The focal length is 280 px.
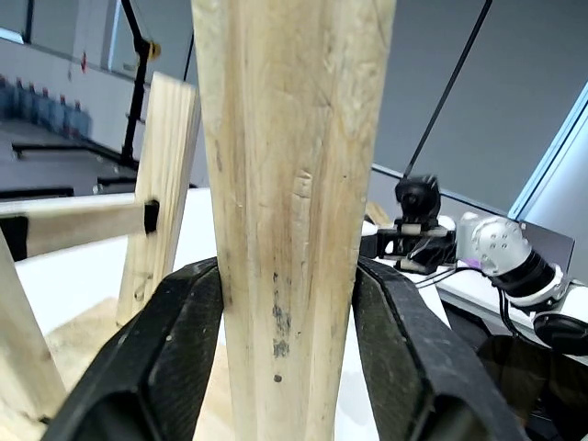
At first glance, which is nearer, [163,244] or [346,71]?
[346,71]

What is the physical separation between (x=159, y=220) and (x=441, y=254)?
325mm

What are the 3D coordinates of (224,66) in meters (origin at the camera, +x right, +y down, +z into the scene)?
(-0.016, -0.040, 0.065)

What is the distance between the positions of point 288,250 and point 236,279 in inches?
0.78

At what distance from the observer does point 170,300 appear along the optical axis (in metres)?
0.067

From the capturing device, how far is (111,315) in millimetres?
257

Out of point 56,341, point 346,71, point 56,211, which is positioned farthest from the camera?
point 56,341

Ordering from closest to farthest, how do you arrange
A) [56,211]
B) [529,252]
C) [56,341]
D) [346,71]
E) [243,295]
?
[346,71] → [243,295] → [56,211] → [56,341] → [529,252]

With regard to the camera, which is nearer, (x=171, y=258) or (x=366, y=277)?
(x=366, y=277)

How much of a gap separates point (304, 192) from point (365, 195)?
1.6 centimetres

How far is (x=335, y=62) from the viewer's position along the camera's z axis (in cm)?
6.1

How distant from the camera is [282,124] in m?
0.066

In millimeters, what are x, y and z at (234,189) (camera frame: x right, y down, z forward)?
(-16, -13, 74)

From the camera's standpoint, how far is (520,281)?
34.2 centimetres

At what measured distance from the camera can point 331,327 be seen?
87mm

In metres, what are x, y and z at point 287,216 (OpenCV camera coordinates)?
(-0.002, -0.006, 0.074)

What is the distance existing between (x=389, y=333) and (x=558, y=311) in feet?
1.350

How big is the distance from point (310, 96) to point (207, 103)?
0.026m

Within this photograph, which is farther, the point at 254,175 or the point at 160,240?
the point at 160,240

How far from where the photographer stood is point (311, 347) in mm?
90

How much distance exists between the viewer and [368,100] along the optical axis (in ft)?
0.209

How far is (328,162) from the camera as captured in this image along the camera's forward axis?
0.068 meters

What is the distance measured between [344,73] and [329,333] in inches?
2.82
